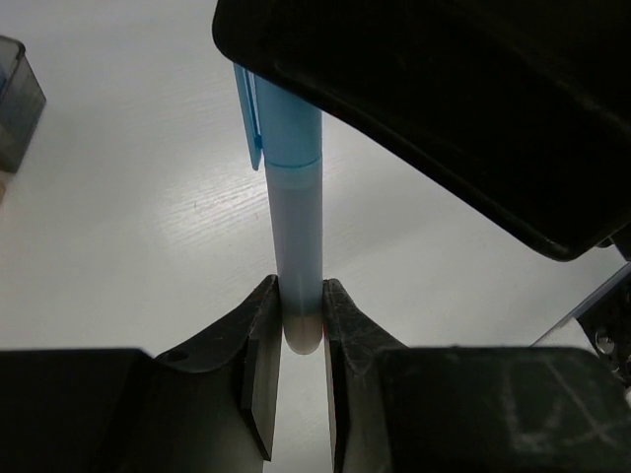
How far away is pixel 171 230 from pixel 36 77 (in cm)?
17.1

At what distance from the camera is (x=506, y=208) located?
72 mm

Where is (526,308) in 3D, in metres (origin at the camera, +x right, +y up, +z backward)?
(0.240, -0.077, -0.441)

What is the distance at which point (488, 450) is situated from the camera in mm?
29

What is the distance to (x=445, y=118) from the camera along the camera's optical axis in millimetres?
67

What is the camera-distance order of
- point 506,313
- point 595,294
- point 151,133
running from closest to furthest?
1. point 151,133
2. point 506,313
3. point 595,294

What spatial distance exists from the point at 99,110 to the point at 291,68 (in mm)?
337

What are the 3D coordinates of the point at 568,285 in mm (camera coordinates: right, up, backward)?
(309, -53, -472)

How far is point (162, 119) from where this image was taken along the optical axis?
351 mm

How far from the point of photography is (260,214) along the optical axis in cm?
36.1

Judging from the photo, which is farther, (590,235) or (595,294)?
(595,294)

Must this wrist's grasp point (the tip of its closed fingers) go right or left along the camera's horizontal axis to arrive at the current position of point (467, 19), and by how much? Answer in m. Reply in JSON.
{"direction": "right", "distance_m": 0.029}

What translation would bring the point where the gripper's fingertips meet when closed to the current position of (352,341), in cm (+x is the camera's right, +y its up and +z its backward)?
(1.3, -0.5, 6.6)

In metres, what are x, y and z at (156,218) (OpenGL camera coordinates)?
(-0.139, 0.021, -0.329)

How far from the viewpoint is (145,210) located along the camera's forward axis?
12.88 inches

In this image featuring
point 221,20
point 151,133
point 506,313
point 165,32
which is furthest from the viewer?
point 506,313

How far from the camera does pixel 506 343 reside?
16.52 inches

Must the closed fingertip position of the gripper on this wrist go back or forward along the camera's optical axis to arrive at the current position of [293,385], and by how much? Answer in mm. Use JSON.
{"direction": "back", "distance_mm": 39}

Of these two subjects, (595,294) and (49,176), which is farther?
(595,294)

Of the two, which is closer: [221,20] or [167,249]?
[221,20]

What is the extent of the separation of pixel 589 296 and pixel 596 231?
0.506 metres

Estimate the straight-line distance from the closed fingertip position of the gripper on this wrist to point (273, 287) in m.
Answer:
0.025

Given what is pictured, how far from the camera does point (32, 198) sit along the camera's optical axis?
0.301m

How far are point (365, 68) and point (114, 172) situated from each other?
0.320 metres

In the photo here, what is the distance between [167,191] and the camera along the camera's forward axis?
1.106ft

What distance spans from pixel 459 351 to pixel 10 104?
344 millimetres

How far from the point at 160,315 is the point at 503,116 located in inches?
12.01
